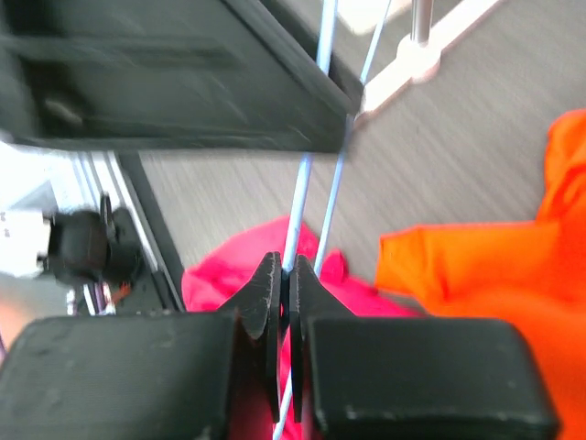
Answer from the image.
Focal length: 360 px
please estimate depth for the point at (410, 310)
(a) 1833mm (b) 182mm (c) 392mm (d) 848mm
c
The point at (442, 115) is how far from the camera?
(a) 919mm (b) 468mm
b
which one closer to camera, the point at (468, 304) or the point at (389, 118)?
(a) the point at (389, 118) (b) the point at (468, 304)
b
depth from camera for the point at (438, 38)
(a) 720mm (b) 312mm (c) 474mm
c
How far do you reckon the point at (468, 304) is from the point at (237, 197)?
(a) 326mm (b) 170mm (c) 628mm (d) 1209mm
a
